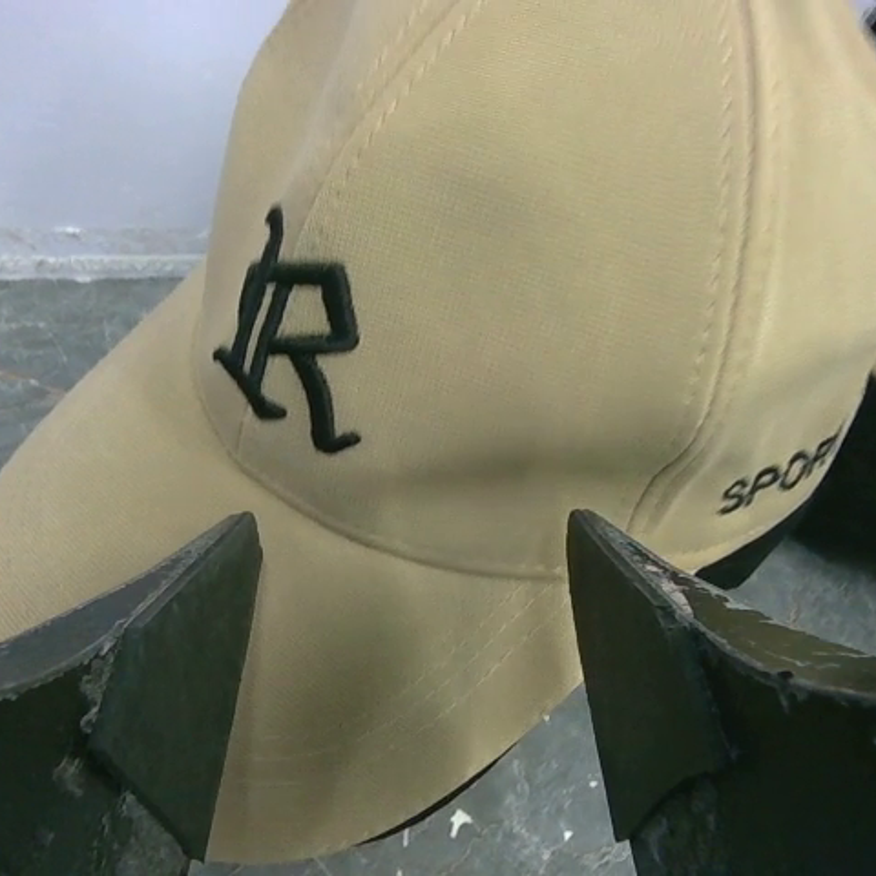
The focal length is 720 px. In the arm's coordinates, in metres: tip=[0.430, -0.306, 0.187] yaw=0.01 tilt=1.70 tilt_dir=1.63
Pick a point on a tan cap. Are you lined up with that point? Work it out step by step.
Tan cap: pixel (550, 260)
Where the gripper would land, going straight down: (410, 528)
Offset right in the image ≈ 0.006 m
Offset up in the image ≈ 0.012 m
Image right, in the arm's axes = (cos(yaw), sin(yaw)) = (cos(0.01), sin(0.01)) = (1.000, 0.010)
Image up, in the arm's axes = (-sin(yaw), cos(yaw)) = (-0.010, 1.000)
Move = offset right × image right + offset up × image up = 0.006 × (1.000, 0.010) + 0.012 × (-0.010, 1.000) = (0.006, 0.012) m
New position = tip + move = (0.430, -0.306) + (0.006, 0.012) = (0.436, -0.294) m
Length of the move = √(0.006² + 0.012²) = 0.013 m
Lined up (within 0.02 m)? 0.013 < 0.02, so yes
